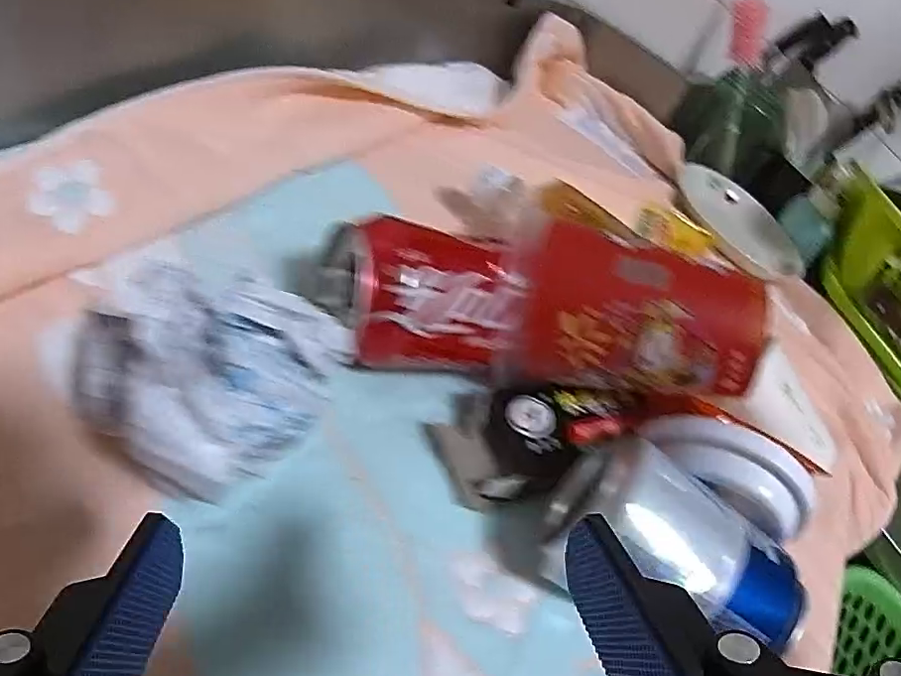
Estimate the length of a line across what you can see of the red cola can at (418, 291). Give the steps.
True size ≈ 5.7 cm
Edges: (400, 367), (434, 229)
Apparent size = sqrt((434 - 400)^2 + (367 - 229)^2) = 142 px
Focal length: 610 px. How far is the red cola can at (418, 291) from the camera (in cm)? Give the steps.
Depth = focal length * true size / apparent size = 610 * 5.7 / 142 = 24.5 cm
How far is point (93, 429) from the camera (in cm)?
20.2
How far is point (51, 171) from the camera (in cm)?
24.5
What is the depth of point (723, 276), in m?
0.23
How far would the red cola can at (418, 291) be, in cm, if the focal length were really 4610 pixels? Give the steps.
Depth = focal length * true size / apparent size = 4610 * 5.7 / 142 = 185.0 cm
